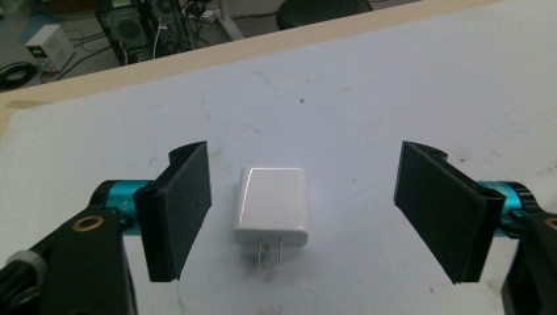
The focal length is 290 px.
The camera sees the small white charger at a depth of 18 centimeters.
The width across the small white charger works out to 5 centimeters.
